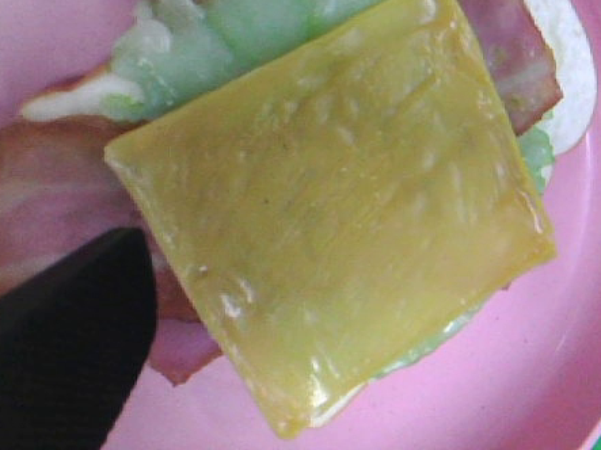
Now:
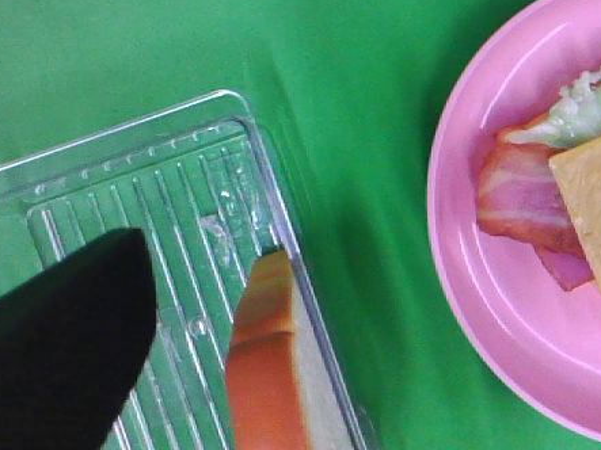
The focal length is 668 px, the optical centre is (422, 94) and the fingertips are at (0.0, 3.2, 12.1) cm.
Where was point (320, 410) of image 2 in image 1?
out of view
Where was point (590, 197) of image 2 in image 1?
[201, 206]
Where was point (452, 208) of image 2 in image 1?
out of view
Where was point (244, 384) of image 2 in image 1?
out of view
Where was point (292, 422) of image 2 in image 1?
out of view
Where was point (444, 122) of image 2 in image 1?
out of view
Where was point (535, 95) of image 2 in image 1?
[99, 19]
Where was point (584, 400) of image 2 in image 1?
out of view
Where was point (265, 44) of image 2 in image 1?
out of view
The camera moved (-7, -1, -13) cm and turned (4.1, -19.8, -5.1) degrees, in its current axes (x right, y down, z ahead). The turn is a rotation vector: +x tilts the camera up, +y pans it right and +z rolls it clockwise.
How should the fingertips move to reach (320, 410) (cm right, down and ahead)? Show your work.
In image 1: out of view, so can't triangulate
Depth ≈ 22.3 cm
Right of the camera = (x - centre x) · depth / focal length = (320 - 422) · 22.3 / 668 = -3.4 cm
Down from the camera = (y - centre y) · depth / focal length = (410 - 94) · 22.3 / 668 = 10.5 cm
From the fingertips = (right, down, depth) - fingertips = (-3.4, 10.5, 22.3) - (0.0, 3.2, 12.1) = (-3.4, 7.3, 10.2) cm
Is that point where the fingertips would close? no
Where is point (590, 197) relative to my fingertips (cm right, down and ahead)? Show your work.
In image 1: (201, 206)
Lens distortion: small
Without the rotation = (201, 206) rotated by (-4.1, 19.8, 5.1) degrees = (427, 240)
Parallax in x = 427 - 590 = -163 px
Pixels from centre = 427 - 422 = 5 px
Depth = (focal length · move right - pixels from centre · move ahead) / parallax = (668 · (-7) - 5 · (-13)) / (-163) = (-4676 - (-65)) / (-163) = -4611 / (-163) = 28.3 cm
Right of the camera = (x - centre x) · depth / focal length = (590 - 422) · 28.3 / 668 = 7.1 cm
Down from the camera = (y - centre y) · depth / focal length = (197 - 94) · 28.3 / 668 = 4.4 cm
From the fingertips = (right, down, depth) - fingertips = (7.1, 4.4, 28.3) - (0.0, 3.2, 12.1) = (7.1, 1.2, 16.2) cm
Is that point where the fingertips would close? no
